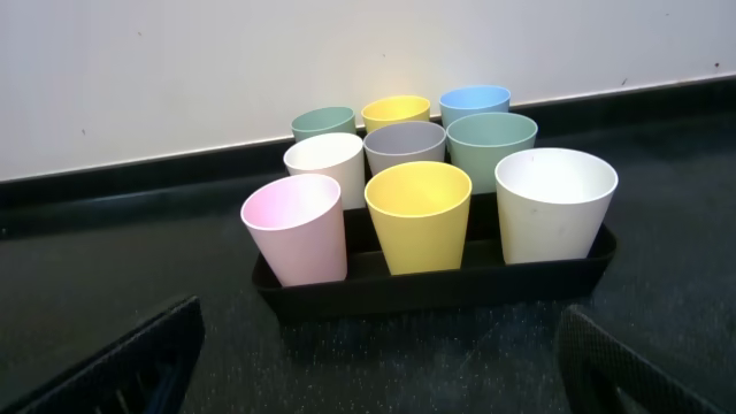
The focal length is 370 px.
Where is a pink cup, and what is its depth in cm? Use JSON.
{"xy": [297, 228], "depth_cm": 25.7}
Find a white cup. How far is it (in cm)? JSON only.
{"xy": [556, 204], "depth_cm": 23.7}
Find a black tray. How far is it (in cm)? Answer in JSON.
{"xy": [437, 291], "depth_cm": 27.4}
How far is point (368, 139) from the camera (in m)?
0.372
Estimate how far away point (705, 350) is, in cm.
22.8
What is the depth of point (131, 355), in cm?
7.0
